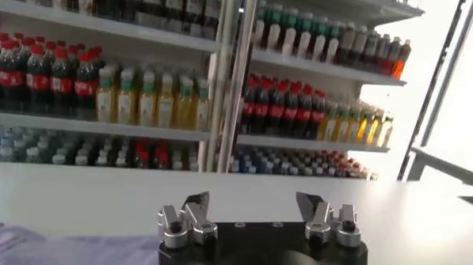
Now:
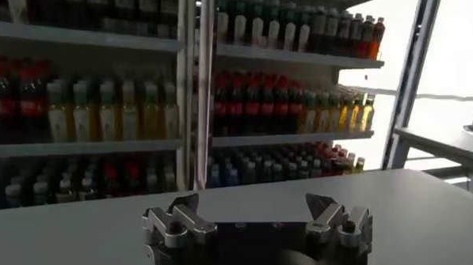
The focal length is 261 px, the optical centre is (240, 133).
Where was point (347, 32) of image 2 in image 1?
[374, 49]
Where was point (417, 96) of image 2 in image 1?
[438, 117]
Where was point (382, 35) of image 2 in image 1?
[407, 56]
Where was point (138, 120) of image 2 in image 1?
[172, 110]
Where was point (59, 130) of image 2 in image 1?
[103, 111]
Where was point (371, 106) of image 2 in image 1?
[390, 123]
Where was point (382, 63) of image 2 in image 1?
[404, 83]
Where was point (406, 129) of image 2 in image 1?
[424, 148]
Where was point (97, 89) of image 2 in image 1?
[139, 78]
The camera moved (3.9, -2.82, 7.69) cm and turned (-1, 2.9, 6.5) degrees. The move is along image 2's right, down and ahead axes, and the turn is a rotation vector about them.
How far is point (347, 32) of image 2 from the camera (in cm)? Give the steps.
Match in image 1: (374, 49)
Lens distortion: small
With the camera's turn undone = (374, 49) rotated by (1, -2.9, -6.5) degrees = (348, 32)
Disparity in x = 348 - 347 = 1 px, too small to triangulate
Depth: about 118.7 cm
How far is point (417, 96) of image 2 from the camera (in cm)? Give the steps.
Match in image 1: (438, 117)
Lens distortion: small
With the camera's turn undone = (438, 117) rotated by (1, -2.9, -6.5) degrees = (415, 92)
Disparity in y = 92 - 96 = -4 px, too small to triangulate
Depth: about 237.6 cm
